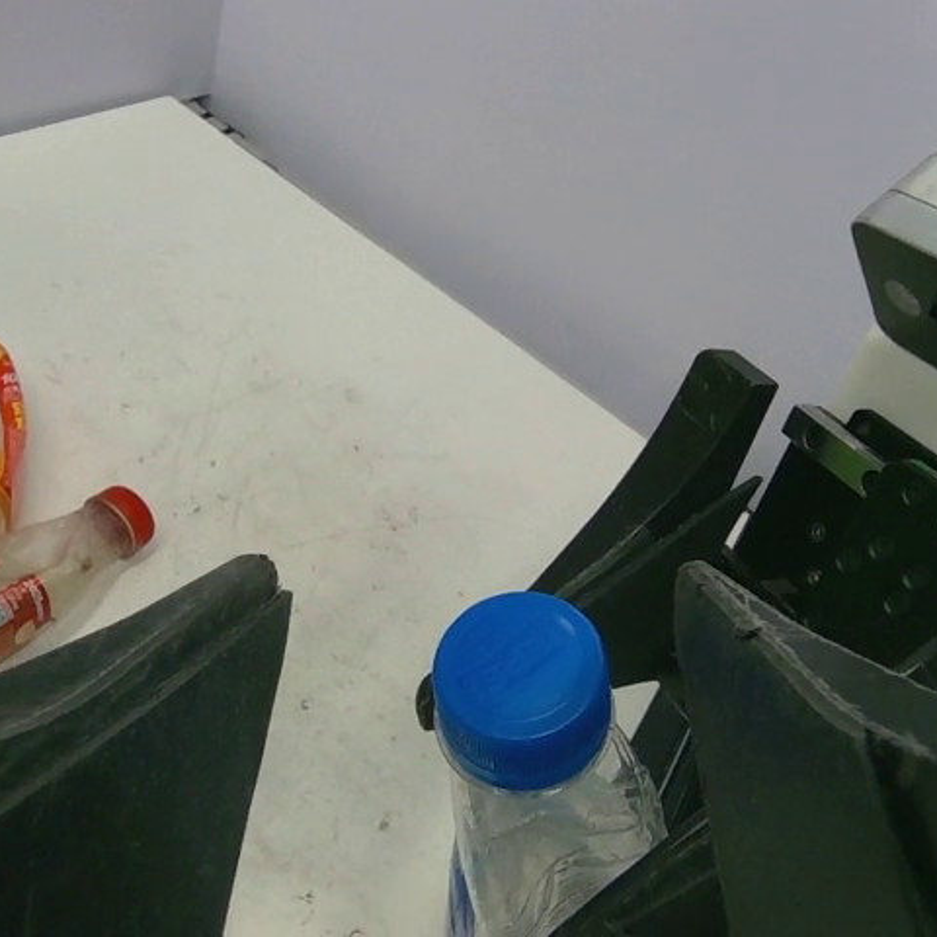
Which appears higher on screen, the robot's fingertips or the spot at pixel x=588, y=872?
the robot's fingertips
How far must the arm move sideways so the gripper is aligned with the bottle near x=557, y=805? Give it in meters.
right: 0.015 m
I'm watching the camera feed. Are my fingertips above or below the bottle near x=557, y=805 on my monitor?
above
